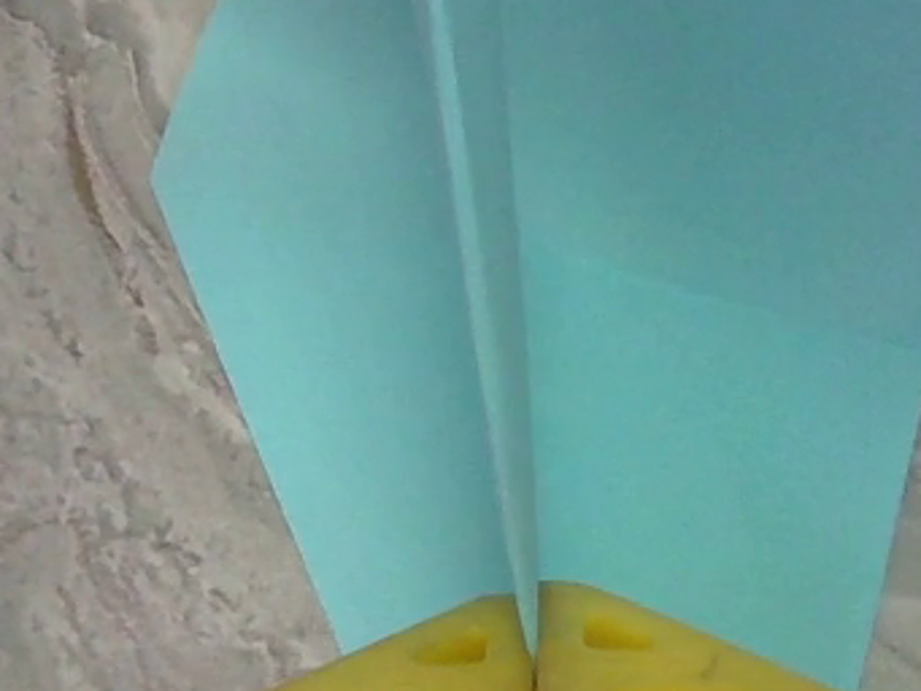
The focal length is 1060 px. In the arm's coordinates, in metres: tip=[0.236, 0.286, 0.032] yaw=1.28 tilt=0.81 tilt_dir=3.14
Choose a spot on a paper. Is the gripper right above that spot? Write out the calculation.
Paper: at (681, 4)
Where the gripper would land: (579, 639)
Error right in the picture ~ 0.016 m
Error up in the picture ~ 0.068 m
Picture right, in the arm's axes = (cos(yaw), sin(yaw)) = (cos(1.28), sin(1.28)) = (0.287, 0.958)
Picture up, in the arm's axes = (-sin(yaw), cos(yaw)) = (-0.958, 0.287)
Move = error right * picture right + error up * picture up = 0.016 * (0.287, 0.958) + 0.068 * (-0.958, 0.287) = (-0.061, 0.035) m
New position = tip + move = (0.236, 0.286) + (-0.061, 0.035) = (0.175, 0.321) m
Distance to move = sqrt((-0.061)**2 + 0.035**2) = 0.070 m
Lined up (within 0.02 m)? 0.070 >= 0.02, so no
